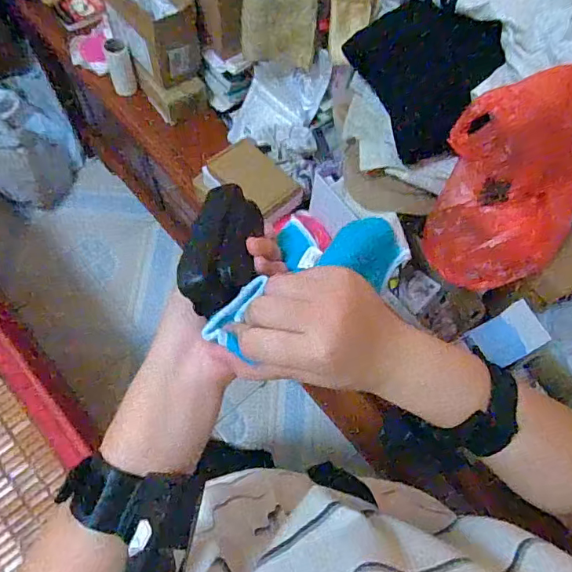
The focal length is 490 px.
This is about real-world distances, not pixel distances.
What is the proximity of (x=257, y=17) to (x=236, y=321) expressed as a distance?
636 mm

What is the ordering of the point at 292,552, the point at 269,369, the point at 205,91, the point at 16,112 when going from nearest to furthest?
1. the point at 269,369
2. the point at 292,552
3. the point at 205,91
4. the point at 16,112

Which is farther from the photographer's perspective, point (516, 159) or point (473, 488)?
point (516, 159)

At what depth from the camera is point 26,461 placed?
80.6 centimetres

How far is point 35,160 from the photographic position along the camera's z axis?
1.469m

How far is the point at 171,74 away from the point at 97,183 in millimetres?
802

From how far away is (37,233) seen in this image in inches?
60.30

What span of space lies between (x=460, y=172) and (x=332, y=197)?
0.759 feet

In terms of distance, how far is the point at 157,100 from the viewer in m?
0.988

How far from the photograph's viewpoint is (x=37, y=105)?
1.560 m

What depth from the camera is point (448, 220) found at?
647 millimetres

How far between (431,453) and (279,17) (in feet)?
2.208

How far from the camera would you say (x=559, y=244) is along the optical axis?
26.72 inches

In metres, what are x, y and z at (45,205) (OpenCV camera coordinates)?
(-0.716, -0.242, 1.530)

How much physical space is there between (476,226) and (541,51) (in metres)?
0.216

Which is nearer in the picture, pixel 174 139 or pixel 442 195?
pixel 442 195

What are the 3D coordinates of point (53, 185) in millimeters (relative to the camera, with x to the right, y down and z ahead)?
(-704, -306, 1556)

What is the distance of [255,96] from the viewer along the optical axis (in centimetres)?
93.8

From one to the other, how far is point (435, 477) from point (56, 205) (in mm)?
1497

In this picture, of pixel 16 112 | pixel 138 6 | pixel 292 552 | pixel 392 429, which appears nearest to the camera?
pixel 292 552

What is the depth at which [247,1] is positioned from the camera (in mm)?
752

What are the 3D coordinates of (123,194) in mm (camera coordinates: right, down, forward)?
(-513, -290, 1612)

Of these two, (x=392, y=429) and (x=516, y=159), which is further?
(x=516, y=159)
